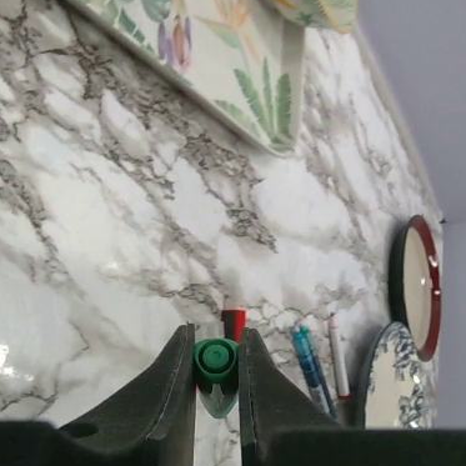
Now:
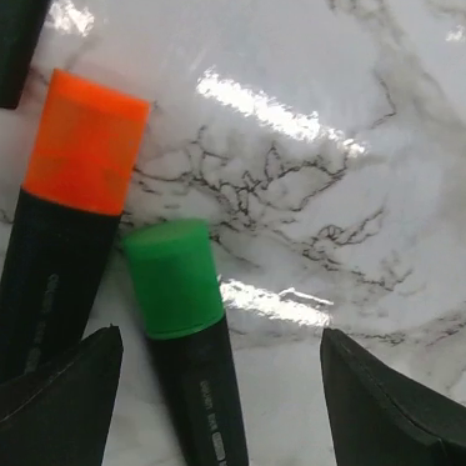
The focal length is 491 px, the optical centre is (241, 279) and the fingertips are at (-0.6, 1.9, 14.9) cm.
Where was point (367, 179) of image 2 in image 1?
[75, 397]
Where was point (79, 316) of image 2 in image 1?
out of view
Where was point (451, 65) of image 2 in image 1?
[121, 310]
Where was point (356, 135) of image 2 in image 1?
[62, 366]
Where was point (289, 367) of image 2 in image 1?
out of view
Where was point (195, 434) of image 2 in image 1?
out of view
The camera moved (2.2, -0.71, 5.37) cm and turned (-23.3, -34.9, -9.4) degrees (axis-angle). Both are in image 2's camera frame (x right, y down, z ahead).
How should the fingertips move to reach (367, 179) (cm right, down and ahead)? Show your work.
Match in image 1: (75, 397)
Lens distortion: small, but the parallax is too slight for a reliable depth
Estimated depth ≈ 17.7 cm
Right of the camera = (x - centre x) * depth / focal length = (367 - 241) * 17.7 / 491 = 4.5 cm
Down from the camera = (y - centre y) * depth / focal length = (179 - 279) * 17.7 / 491 = -3.6 cm
From the fingertips = (right, down, depth) - fingertips = (4.5, -3.6, 17.7) - (-0.6, 1.9, 14.9) = (5.1, -5.5, 2.8) cm
If I closed now, would that point be between the fingertips? no
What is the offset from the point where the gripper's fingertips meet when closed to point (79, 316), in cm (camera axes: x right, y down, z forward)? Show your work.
Match in image 1: out of view, so can't triangulate
Estimated depth ≈ 14.7 cm
Right of the camera = (x - centre x) * depth / focal length = (79 - 241) * 14.7 / 491 = -4.9 cm
Down from the camera = (y - centre y) * depth / focal length = (316 - 279) * 14.7 / 491 = 1.1 cm
From the fingertips = (right, down, depth) - fingertips = (-4.9, 1.1, 14.7) - (-0.6, 1.9, 14.9) = (-4.3, -0.8, -0.2) cm
If I closed now, would that point be between the fingertips? maybe
